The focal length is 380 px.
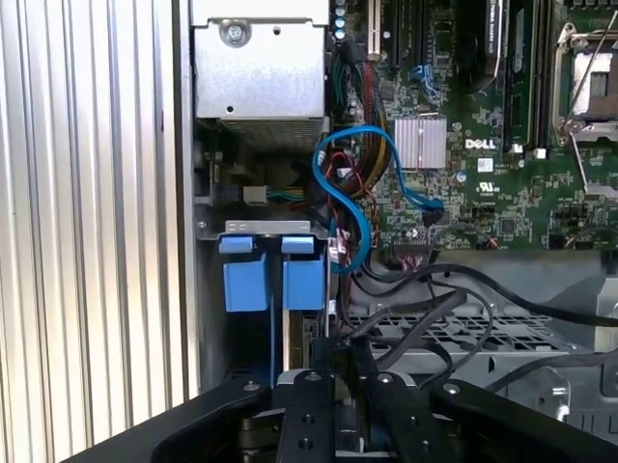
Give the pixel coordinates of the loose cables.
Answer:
[431, 320]

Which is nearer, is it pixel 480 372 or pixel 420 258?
pixel 480 372

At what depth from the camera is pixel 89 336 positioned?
0.36m

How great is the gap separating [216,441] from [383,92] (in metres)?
0.30

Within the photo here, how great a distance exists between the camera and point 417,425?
87mm

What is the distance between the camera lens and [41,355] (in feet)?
1.18

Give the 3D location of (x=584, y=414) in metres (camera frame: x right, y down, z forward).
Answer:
(0.195, 0.126, 0.267)

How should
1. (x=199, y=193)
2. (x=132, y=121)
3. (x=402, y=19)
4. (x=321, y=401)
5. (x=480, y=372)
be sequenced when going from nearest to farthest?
(x=321, y=401)
(x=199, y=193)
(x=480, y=372)
(x=402, y=19)
(x=132, y=121)

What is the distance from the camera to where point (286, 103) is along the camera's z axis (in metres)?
0.18

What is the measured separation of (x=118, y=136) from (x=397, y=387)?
13.28 inches

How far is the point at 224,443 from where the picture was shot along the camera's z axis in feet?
0.33

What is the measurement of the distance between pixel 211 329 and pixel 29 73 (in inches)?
11.73

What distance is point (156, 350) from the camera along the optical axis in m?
0.36

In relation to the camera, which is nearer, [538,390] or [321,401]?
[321,401]

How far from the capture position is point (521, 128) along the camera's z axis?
1.016ft

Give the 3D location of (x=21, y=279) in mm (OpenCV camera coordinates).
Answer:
(-269, 40, 354)

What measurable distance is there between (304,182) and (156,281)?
166 mm

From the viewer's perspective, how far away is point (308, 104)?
186mm
